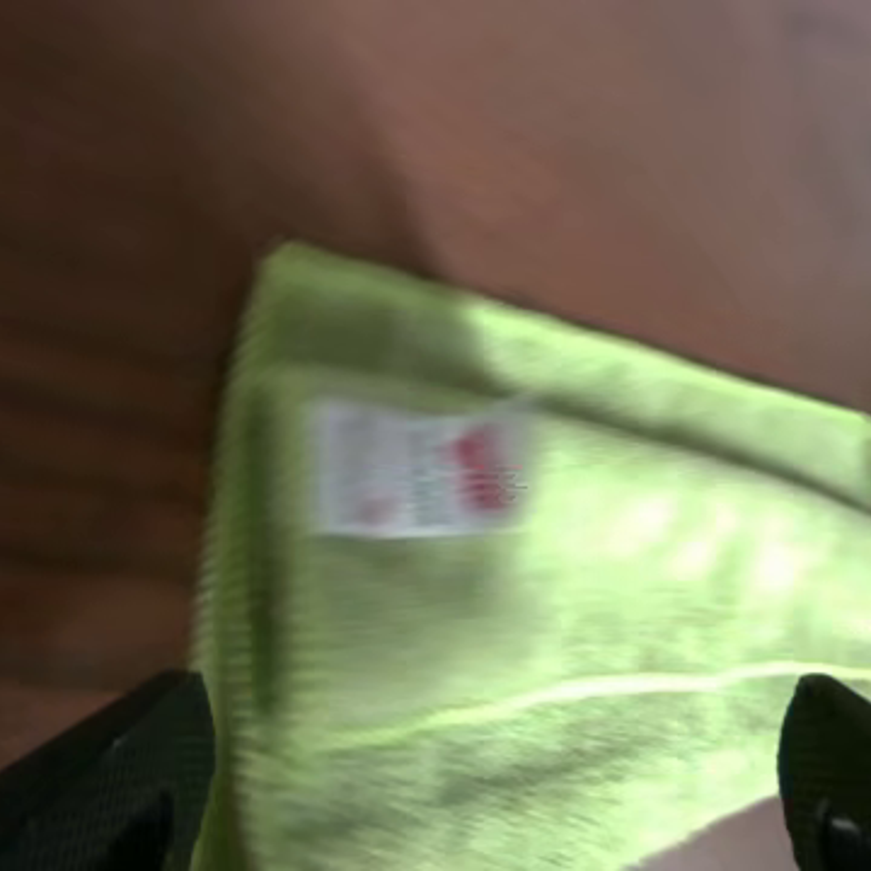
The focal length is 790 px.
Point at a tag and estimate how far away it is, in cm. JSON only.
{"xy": [417, 470], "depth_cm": 13.7}
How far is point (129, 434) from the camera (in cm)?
12.0
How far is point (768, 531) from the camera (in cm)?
22.9
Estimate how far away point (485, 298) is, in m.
0.176
